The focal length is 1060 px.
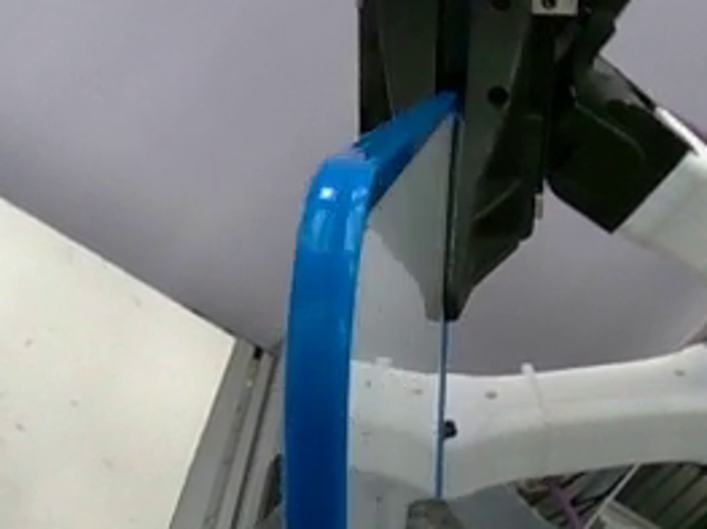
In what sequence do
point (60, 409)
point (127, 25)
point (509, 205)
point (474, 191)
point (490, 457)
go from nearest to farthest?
1. point (474, 191)
2. point (509, 205)
3. point (490, 457)
4. point (60, 409)
5. point (127, 25)

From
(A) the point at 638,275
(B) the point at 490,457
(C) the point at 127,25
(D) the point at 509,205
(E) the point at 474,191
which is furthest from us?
(A) the point at 638,275

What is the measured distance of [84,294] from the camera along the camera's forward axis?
0.79 metres

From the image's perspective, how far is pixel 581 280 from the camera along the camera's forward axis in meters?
0.90

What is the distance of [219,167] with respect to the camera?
86.4cm

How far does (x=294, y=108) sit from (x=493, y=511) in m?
0.37

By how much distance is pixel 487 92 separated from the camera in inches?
14.89

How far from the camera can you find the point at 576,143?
0.48 m

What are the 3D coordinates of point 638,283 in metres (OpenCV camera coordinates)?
(0.243, 0.017, 0.895)

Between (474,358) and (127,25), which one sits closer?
(127,25)

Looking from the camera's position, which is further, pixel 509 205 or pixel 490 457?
pixel 490 457

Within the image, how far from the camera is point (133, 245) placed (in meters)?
0.89

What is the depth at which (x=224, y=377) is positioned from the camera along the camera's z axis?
2.644 feet

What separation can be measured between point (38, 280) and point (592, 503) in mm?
521

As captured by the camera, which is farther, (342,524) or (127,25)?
(127,25)

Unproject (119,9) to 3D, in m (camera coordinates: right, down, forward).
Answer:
(-0.172, -0.186, 0.818)

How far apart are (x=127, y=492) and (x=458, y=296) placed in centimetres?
36.1

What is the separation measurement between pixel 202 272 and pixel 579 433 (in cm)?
39.7

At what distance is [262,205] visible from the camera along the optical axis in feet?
2.87

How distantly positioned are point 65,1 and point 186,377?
292 mm

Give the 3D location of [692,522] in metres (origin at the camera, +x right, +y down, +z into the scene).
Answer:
(0.398, 0.302, 1.195)

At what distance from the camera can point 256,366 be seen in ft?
2.79

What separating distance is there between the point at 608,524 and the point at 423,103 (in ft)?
2.42
